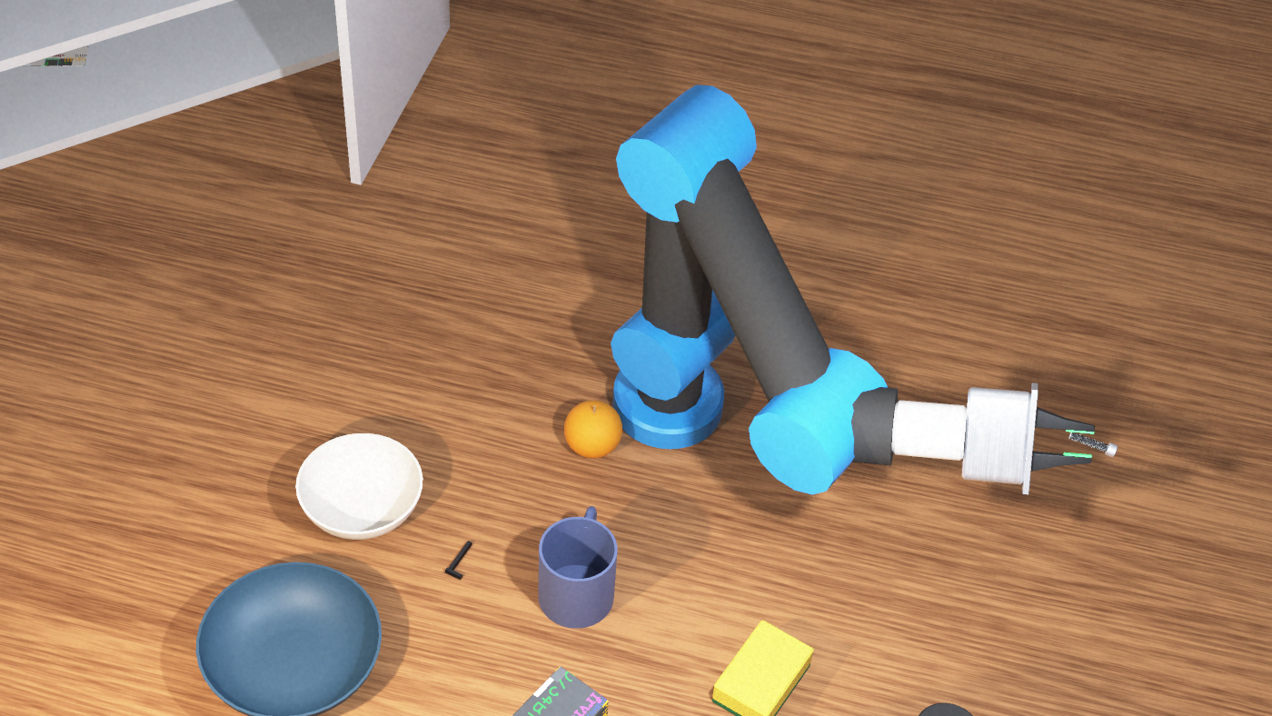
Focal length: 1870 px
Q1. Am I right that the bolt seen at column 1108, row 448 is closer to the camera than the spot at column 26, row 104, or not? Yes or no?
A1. yes

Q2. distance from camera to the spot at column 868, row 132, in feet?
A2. 8.3 ft

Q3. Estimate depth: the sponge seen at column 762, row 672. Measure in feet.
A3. 6.3 ft

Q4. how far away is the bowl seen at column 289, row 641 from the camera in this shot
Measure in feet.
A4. 6.4 ft

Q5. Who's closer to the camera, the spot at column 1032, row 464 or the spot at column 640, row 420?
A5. the spot at column 1032, row 464

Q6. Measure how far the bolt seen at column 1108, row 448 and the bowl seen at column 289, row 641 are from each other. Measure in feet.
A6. 2.8 ft

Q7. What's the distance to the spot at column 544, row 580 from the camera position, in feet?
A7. 6.4 ft

